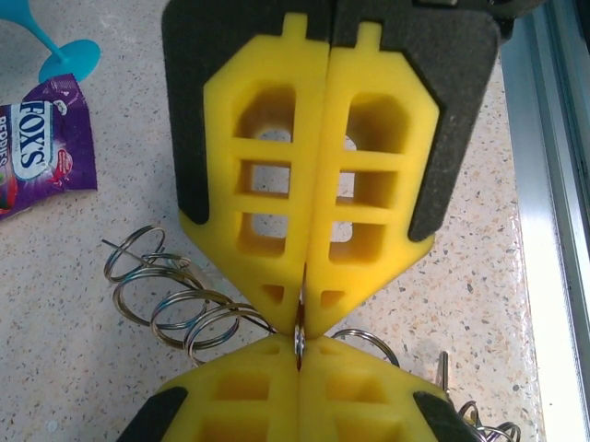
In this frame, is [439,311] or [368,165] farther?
[439,311]

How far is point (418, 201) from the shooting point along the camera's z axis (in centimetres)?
6.7

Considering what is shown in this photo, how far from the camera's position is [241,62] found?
0.057 metres

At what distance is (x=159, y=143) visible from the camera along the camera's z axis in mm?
310

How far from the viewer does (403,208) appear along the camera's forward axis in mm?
67

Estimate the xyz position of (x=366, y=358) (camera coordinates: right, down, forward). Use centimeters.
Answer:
(1.5, 2.9, 7.5)

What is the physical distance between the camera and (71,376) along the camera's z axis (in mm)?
239

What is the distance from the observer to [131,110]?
33.7 cm

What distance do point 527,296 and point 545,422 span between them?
6.1 cm

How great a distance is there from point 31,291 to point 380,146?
30.9 cm

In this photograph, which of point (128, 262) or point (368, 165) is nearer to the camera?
point (368, 165)

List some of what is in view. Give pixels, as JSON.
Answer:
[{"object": "keyring", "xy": [300, 339]}]

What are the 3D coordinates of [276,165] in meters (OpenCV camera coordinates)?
(-0.004, -0.010, 0.068)

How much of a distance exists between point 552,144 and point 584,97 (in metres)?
0.042

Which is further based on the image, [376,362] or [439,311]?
[439,311]

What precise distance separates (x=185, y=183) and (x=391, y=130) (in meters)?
0.040

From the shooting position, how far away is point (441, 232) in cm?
22.2

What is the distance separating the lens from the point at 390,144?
0.068 m
